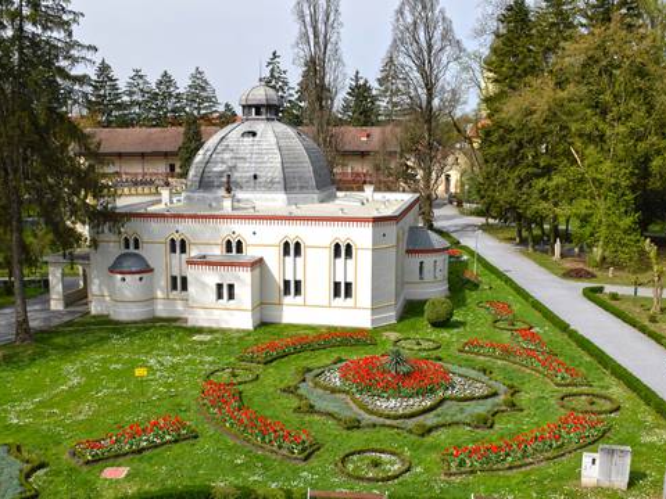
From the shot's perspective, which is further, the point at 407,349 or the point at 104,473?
the point at 407,349

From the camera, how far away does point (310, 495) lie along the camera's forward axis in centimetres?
1722

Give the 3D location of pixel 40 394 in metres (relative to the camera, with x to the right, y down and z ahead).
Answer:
(-11.65, 5.78, 25.45)

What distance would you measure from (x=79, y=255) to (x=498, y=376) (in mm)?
25557

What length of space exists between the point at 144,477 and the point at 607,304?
29.0 metres

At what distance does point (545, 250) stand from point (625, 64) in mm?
17596

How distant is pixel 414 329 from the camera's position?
34.7m

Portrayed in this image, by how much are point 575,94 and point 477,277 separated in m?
16.6

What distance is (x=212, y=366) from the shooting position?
2854 cm

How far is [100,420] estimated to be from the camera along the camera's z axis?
2292cm

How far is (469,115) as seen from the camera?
74946 mm

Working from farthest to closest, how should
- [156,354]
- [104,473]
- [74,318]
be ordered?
[74,318], [156,354], [104,473]

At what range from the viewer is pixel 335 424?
22.7 metres

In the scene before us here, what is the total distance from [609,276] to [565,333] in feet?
50.5

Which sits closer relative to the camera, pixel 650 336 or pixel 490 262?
pixel 650 336

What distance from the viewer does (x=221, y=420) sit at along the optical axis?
22623 millimetres

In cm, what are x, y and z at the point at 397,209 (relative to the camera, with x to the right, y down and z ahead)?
(390, -239, 3874)

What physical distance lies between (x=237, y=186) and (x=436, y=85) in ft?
91.0

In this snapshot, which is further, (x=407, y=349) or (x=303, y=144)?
(x=303, y=144)

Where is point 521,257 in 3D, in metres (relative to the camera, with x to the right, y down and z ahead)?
(15.97, 0.65, 54.41)

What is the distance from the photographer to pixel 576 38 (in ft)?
164

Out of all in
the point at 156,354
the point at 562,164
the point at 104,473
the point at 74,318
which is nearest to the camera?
the point at 104,473

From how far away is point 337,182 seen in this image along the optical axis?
77503 mm
